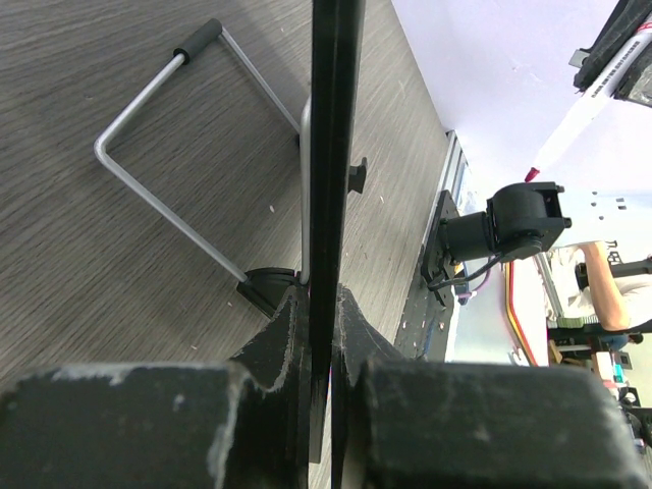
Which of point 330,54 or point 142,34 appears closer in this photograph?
point 330,54

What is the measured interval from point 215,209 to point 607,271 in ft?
4.780

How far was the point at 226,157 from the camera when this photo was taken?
25.5cm

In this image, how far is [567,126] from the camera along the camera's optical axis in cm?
17.4

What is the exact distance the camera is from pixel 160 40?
0.230 metres

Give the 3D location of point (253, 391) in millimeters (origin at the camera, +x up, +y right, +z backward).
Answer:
(-14, -7, -39)

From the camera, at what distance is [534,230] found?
0.458m

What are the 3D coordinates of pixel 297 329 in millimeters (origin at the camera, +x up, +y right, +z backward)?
(-20, -7, -98)

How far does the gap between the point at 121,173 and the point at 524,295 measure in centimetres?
95.0

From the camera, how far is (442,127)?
724 mm

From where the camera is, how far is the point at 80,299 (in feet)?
0.545

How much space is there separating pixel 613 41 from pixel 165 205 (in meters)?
0.223

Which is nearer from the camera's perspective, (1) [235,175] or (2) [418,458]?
(2) [418,458]

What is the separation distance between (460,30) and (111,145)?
63.1cm

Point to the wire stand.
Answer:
[157,205]

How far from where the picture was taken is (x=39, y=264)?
0.156m

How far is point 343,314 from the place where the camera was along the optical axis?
0.356 feet

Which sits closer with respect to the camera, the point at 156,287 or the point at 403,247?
the point at 156,287
